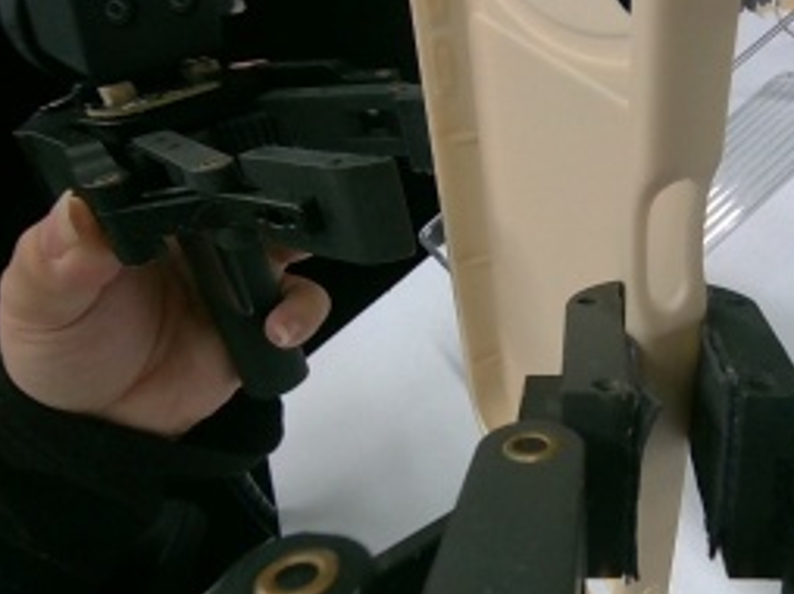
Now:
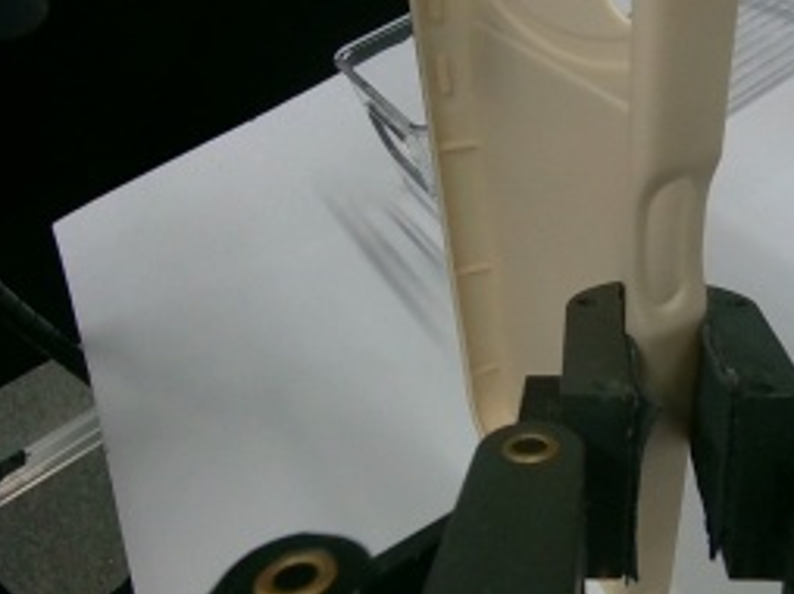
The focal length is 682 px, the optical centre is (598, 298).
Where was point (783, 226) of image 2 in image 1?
out of view
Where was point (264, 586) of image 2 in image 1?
on the gripper
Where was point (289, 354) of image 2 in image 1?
[418, 481]
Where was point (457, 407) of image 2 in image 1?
hidden
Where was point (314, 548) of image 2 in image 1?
on the gripper
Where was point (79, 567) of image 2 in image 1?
out of view
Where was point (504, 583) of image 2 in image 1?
on the gripper
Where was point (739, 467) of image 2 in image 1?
on the gripper
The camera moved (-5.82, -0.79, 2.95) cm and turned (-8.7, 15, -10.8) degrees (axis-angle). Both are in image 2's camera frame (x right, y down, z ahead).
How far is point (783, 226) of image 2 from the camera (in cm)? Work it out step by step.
In image 1: out of view, so can't triangulate
Depth ≈ 27.7 cm
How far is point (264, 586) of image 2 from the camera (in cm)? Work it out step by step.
In image 1: it moves with the camera, so can't triangulate
Depth ≈ 5.4 cm
